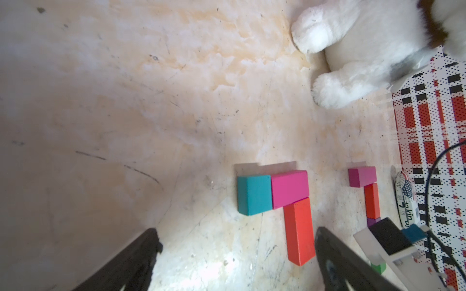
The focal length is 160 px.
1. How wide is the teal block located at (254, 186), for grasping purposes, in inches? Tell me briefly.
The teal block located at (254, 186): about 1.2 inches.
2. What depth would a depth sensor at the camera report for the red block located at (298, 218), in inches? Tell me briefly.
The camera is 6.7 inches from the red block located at (298, 218).
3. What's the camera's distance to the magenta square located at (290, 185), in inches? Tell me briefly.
Around 6.6 inches.
